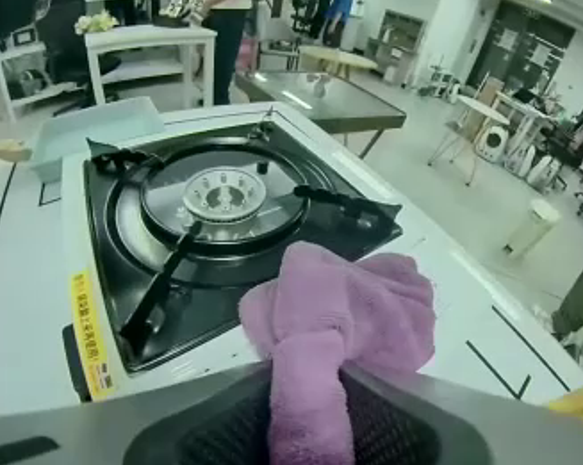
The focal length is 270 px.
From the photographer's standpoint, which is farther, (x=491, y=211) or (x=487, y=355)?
(x=491, y=211)

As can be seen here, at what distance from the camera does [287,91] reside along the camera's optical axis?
1102mm

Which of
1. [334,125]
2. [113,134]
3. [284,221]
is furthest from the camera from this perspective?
[334,125]

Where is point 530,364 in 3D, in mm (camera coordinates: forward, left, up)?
(227, -274, -156)

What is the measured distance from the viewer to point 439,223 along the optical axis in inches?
69.08

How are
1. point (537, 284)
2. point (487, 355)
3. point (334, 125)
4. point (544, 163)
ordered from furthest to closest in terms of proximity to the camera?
point (544, 163), point (537, 284), point (334, 125), point (487, 355)

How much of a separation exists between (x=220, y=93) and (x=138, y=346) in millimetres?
2582

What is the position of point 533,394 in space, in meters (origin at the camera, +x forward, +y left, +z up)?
(0.202, -0.262, -0.180)

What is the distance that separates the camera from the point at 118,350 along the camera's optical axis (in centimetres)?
12.5

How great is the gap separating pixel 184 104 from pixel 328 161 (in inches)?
96.19

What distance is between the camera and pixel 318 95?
3.727 feet

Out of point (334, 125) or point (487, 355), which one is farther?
point (334, 125)

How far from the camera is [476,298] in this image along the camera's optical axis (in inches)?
11.25

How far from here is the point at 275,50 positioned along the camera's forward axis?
2.92m

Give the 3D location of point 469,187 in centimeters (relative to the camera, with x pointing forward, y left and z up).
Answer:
(221.4, -167.1, 42.2)

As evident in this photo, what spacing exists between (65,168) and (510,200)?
3.16 m

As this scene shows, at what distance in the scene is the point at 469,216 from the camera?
6.186 ft

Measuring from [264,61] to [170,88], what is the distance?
1.86 metres

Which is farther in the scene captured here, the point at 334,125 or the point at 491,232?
the point at 491,232

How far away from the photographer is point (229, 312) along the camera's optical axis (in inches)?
5.96

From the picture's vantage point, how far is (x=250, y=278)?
0.17 m

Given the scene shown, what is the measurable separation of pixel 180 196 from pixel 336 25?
4.57 meters

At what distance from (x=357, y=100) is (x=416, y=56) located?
171.13 inches
